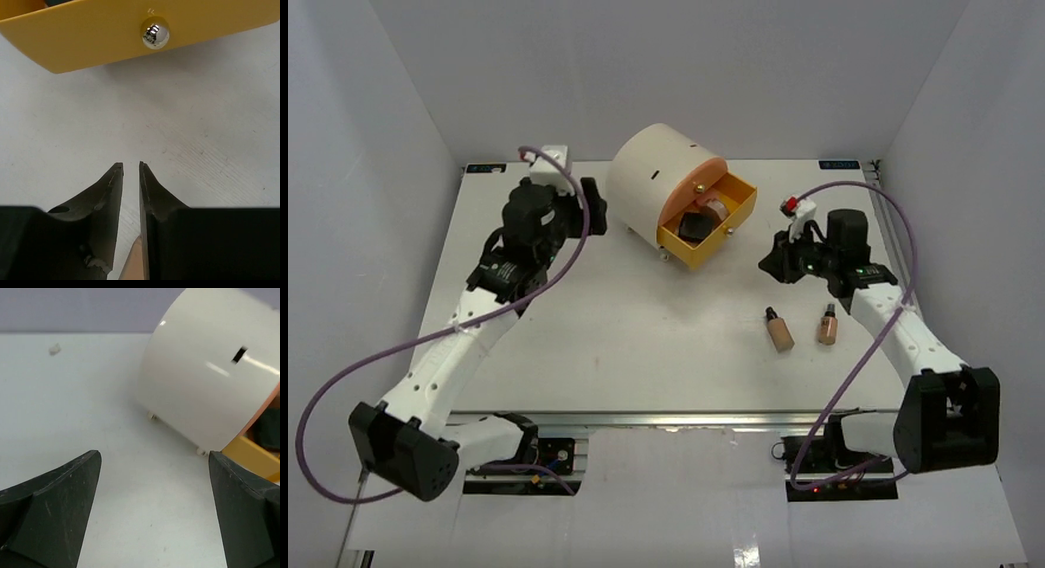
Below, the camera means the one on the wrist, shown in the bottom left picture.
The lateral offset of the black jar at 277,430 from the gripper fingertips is 17.5 centimetres right.
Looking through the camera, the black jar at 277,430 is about 33.7 centimetres away.
